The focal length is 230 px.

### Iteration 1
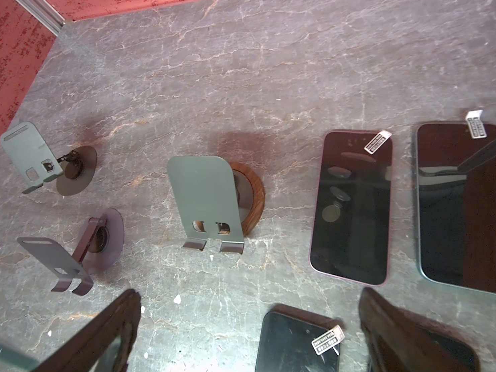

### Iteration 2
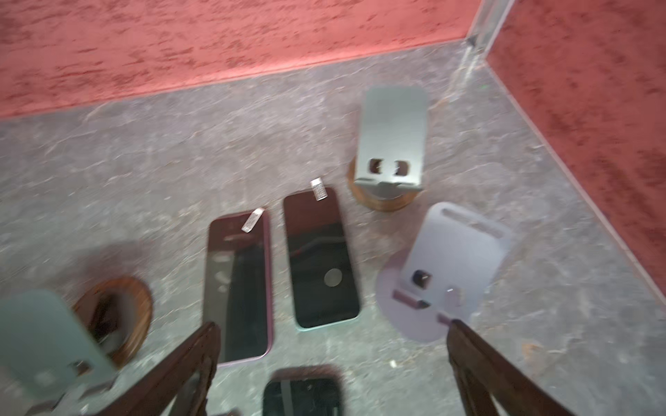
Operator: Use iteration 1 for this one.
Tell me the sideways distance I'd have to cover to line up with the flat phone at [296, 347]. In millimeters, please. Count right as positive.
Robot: 49
